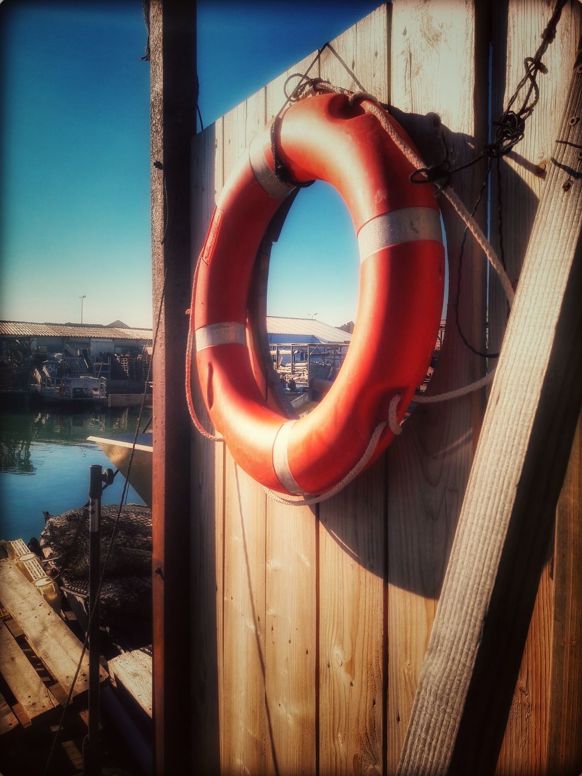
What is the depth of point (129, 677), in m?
2.400
